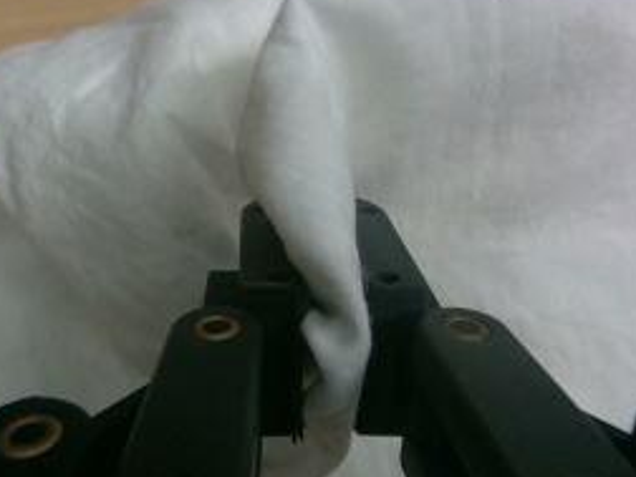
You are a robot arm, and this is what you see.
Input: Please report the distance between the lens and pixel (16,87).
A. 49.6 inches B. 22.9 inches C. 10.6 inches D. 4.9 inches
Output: D. 4.9 inches
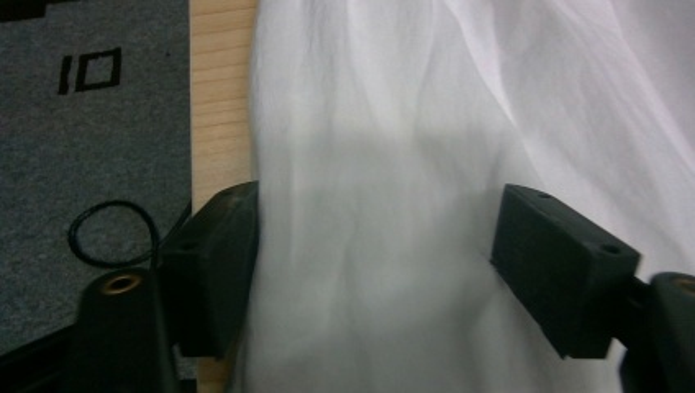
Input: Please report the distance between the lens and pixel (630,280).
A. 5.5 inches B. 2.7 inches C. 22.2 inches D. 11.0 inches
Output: B. 2.7 inches
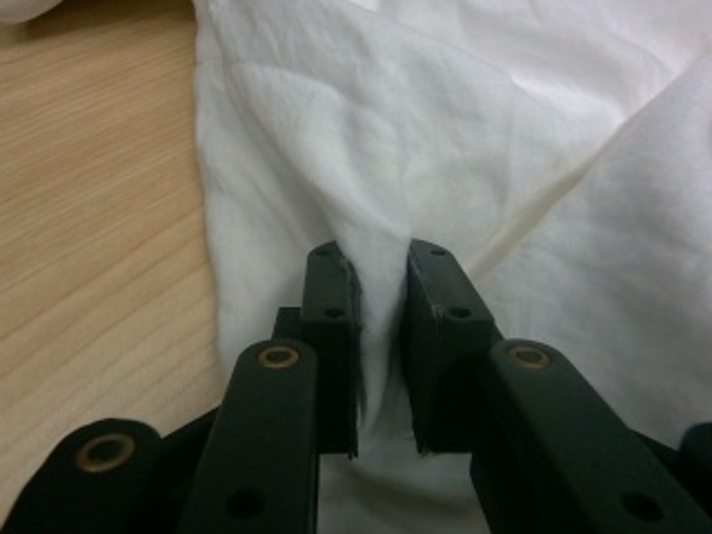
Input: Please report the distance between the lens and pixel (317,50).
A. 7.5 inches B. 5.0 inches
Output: B. 5.0 inches
